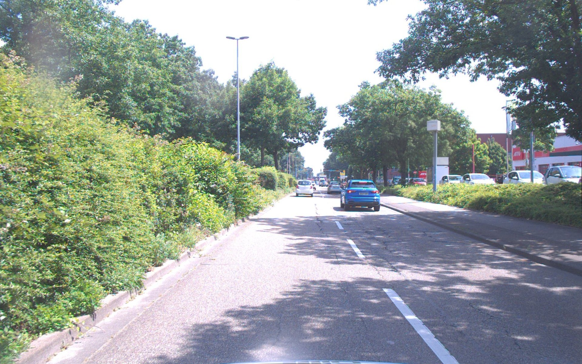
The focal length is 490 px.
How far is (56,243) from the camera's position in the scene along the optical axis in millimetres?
4687

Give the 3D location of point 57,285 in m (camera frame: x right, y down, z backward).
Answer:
(-2.29, 0.97, -4.70)

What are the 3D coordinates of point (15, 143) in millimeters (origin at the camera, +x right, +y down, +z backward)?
(-2544, -309, -4432)

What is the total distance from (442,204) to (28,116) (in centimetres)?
2445

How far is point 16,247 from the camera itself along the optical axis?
393cm

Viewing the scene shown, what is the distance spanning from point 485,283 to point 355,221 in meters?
11.3

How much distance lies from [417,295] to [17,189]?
4960mm

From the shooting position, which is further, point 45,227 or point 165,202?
point 165,202

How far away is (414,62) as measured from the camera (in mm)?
15655

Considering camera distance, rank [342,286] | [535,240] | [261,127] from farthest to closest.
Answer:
[261,127] > [535,240] > [342,286]

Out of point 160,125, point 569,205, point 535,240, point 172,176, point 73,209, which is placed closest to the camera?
point 73,209

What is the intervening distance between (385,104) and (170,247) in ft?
128

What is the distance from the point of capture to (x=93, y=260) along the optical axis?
5590 millimetres

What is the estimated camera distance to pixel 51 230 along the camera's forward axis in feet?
14.7

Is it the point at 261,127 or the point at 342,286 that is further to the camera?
the point at 261,127

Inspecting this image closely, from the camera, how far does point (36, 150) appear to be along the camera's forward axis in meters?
4.54

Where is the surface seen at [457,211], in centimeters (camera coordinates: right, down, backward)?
(715, 136, -2168)

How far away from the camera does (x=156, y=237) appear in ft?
25.6

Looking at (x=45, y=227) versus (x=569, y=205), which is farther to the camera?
(x=569, y=205)

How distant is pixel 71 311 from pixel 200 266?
4.03m

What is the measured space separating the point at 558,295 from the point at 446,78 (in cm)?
1676

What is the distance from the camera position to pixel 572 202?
17.5m

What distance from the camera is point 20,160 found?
4.23m
